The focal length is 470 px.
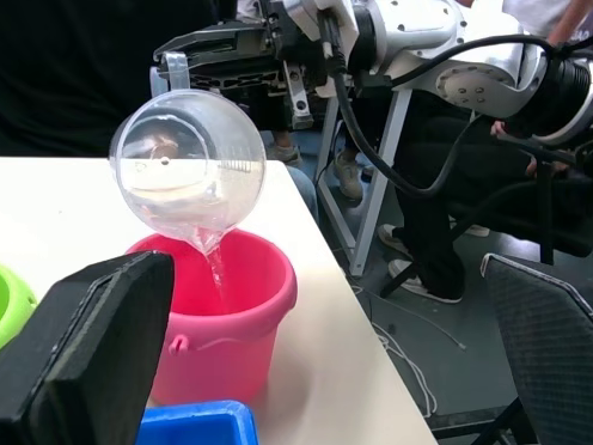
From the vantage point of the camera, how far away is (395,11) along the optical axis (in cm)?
28.9

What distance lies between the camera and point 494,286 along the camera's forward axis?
0.096m

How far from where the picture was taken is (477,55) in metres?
0.300

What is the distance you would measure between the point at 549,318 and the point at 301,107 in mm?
243

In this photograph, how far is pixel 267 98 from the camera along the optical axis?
30.4 cm

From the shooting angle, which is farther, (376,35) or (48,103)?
(48,103)

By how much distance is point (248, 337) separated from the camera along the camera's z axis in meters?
0.267

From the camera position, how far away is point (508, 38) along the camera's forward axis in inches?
11.55

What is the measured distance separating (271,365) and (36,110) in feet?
2.608

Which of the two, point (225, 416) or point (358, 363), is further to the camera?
point (358, 363)

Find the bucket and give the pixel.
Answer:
[218,276]

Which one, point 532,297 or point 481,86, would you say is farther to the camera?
point 481,86

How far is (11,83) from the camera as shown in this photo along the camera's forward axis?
0.902 metres

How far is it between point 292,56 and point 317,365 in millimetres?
226

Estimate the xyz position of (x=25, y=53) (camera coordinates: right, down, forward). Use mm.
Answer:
(-502, -313, 893)

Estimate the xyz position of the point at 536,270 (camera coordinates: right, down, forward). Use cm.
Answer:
(4.2, 0.8, 8.0)

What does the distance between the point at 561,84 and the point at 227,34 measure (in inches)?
8.88

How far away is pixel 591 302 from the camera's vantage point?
0.220 feet
